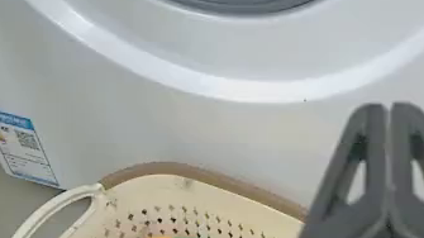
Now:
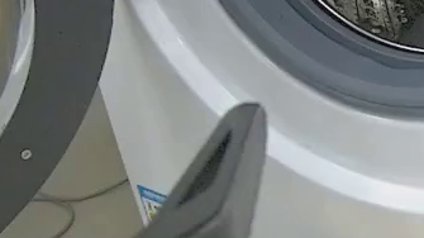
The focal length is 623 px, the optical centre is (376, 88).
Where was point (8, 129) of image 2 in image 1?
out of view
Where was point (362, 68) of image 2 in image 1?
out of view
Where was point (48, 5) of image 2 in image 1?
out of view
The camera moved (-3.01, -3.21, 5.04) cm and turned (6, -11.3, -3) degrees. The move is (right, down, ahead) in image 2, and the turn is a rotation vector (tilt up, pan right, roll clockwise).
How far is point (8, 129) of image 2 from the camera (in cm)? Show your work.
Same point in image 1: out of view, so can't triangulate
Estimated depth ≈ 46.4 cm
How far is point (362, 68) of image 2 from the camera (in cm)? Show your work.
Same point in image 1: out of view, so can't triangulate
Estimated depth ≈ 50.5 cm
